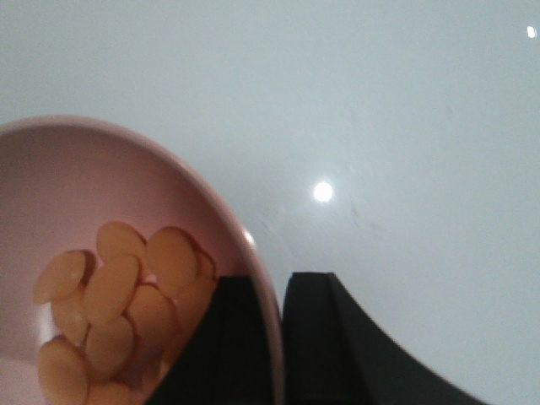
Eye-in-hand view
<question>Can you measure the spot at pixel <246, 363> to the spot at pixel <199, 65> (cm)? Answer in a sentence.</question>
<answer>Going straight from the spot at pixel <246, 363> to the spot at pixel <199, 65> covers 38.3 cm.</answer>
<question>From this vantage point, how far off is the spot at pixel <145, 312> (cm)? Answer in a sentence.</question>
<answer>In camera coordinates, the spot at pixel <145, 312> has a depth of 15.4 cm.</answer>
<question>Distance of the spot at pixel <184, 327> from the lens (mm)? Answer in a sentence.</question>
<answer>From the viewpoint of this photo, the spot at pixel <184, 327> is 151 mm away.</answer>
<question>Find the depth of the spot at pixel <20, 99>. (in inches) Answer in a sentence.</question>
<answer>Measured from the camera, the spot at pixel <20, 99> is 16.7 in away.</answer>
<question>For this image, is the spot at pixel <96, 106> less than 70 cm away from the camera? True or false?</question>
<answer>True</answer>
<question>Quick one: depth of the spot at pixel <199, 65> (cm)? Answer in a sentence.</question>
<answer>The spot at pixel <199, 65> is at a depth of 42.5 cm.</answer>
